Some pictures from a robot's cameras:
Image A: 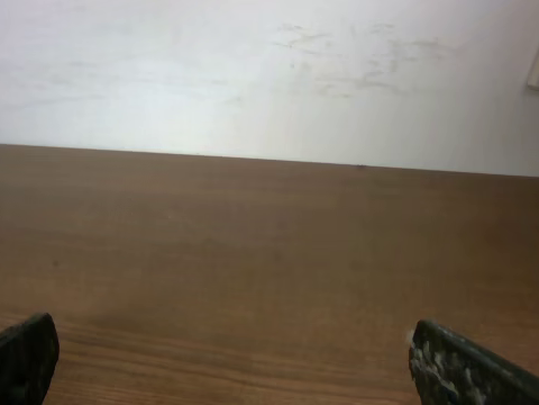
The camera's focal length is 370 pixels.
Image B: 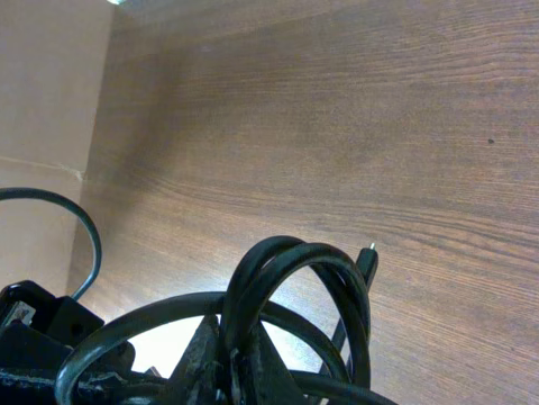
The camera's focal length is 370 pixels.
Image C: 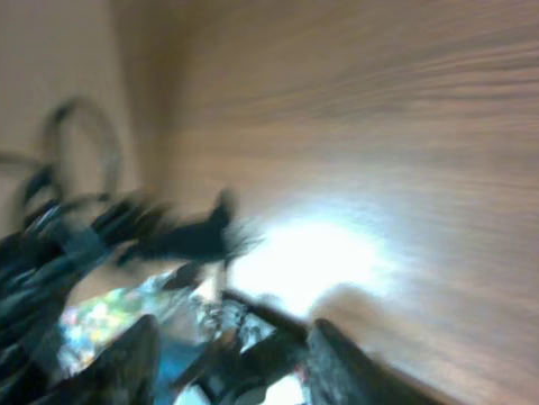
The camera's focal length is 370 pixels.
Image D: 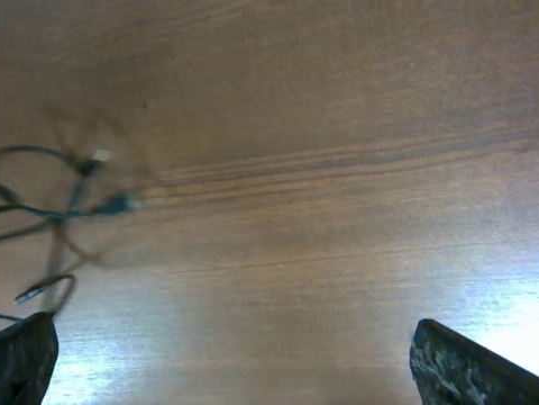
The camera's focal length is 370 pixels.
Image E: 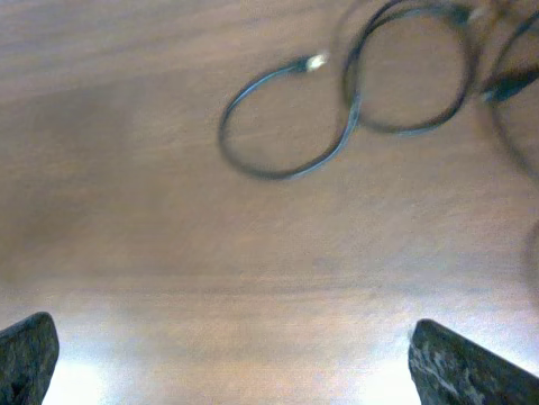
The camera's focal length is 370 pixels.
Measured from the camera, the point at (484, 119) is 14.8 inches away.
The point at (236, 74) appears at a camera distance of 16.1 inches.
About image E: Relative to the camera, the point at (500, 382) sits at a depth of 2.7 inches.
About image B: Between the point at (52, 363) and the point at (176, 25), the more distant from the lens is the point at (176, 25).
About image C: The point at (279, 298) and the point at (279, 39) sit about 15.2 inches from each other.
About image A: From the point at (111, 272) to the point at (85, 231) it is 3.6 inches.
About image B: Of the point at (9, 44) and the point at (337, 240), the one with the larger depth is the point at (9, 44).
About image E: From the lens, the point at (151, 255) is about 15.8 inches away.
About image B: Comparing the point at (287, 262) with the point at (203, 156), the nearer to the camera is the point at (287, 262).
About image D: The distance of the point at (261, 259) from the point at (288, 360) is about 4.2 inches.
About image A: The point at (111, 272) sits 14.1 inches from the camera.
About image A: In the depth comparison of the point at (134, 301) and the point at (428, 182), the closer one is the point at (134, 301).
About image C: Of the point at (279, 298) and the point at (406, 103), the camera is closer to the point at (406, 103).
